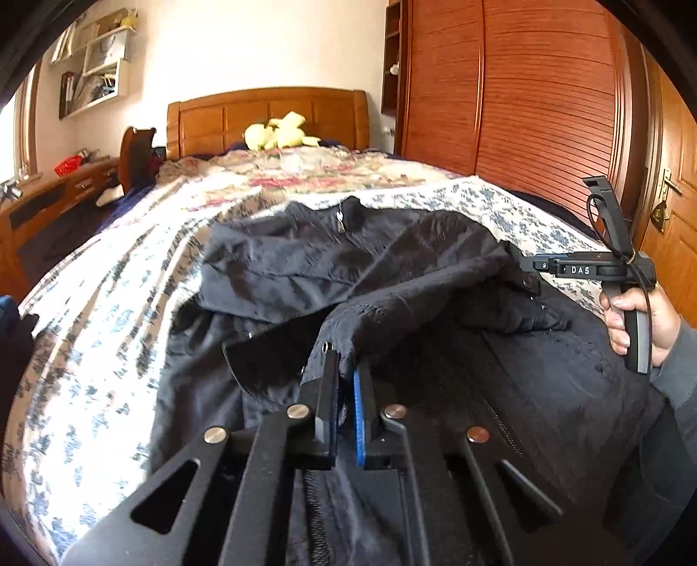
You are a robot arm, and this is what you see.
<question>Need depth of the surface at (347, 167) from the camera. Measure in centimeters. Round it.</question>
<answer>122 cm, roughly.</answer>
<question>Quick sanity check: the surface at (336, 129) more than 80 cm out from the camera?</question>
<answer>Yes</answer>
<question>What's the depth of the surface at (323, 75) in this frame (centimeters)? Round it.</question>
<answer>The depth is 146 cm.</answer>
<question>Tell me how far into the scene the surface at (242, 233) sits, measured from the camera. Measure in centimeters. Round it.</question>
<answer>Approximately 41 cm.</answer>
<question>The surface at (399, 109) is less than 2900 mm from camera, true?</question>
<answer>Yes</answer>
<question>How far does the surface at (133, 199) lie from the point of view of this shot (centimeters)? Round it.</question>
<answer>I'd estimate 78 cm.</answer>
